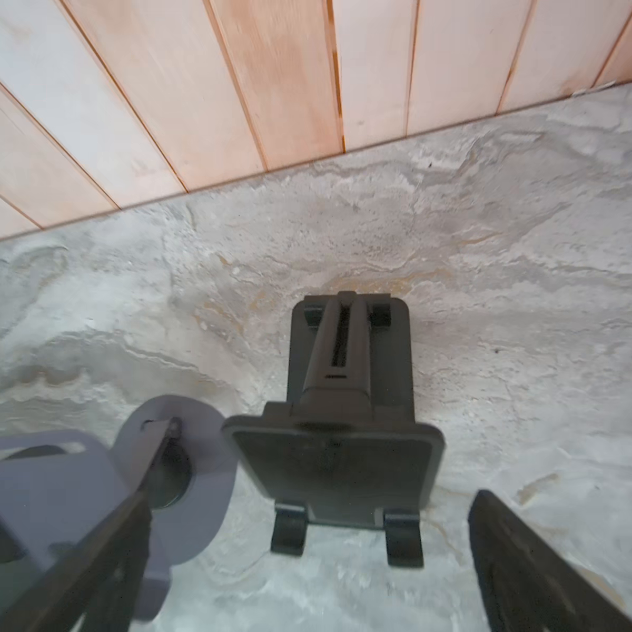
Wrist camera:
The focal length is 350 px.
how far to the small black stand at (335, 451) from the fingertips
Approx. 2.1 cm.
